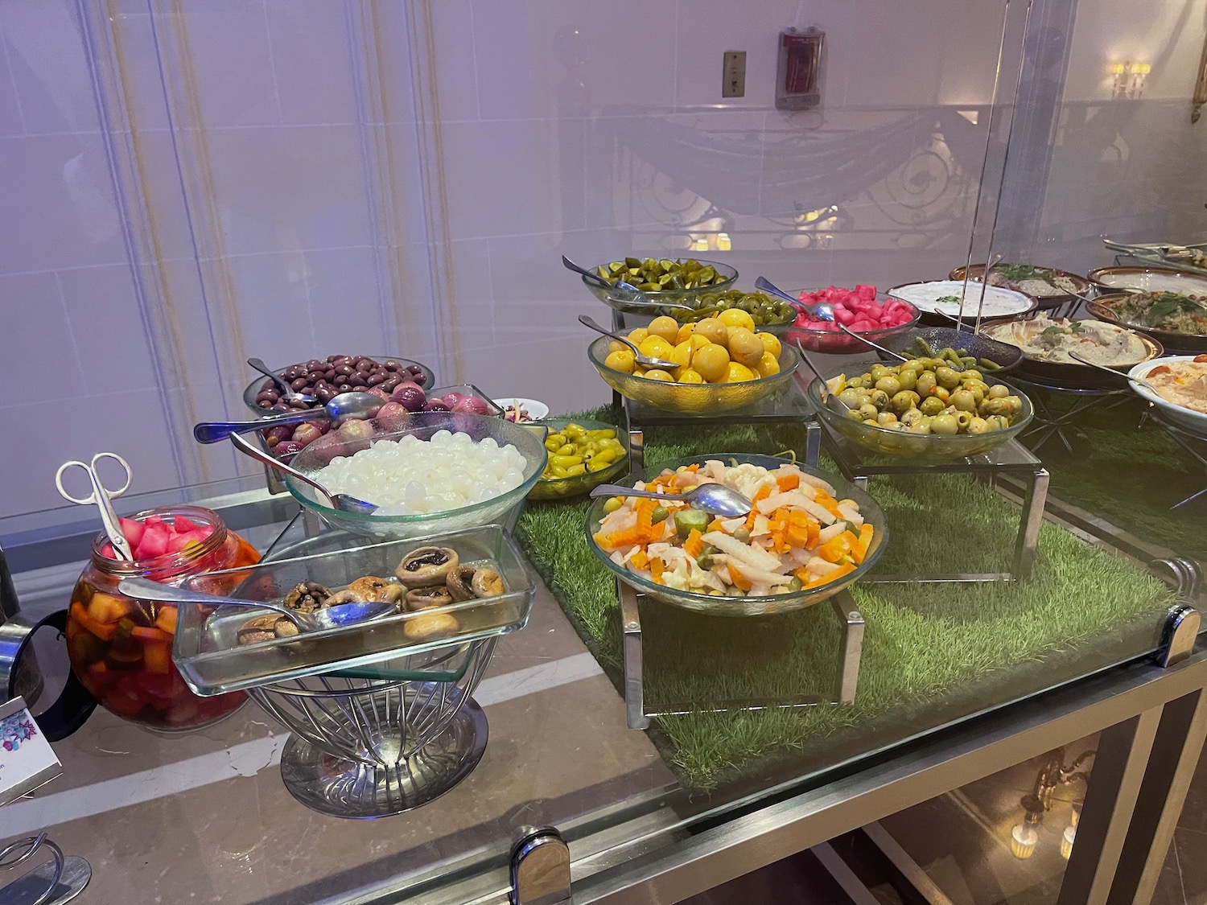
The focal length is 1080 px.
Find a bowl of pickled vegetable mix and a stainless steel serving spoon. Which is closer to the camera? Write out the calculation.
Bowl of pickled vegetable mix: pixel (740, 549), depth ≈ 111.8 cm
Stainless steel serving spoon: pixel (291, 614), depth ≈ 90.7 cm
Depths: 90.7 < 111.8
Closer to the camera: stainless steel serving spoon
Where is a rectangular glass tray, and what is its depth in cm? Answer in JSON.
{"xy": [347, 641], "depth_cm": 89.2}
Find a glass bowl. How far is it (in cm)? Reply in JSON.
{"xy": [748, 602], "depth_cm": 108.2}
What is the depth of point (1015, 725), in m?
1.213
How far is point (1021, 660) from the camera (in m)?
1.202
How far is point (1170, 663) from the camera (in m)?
1.311
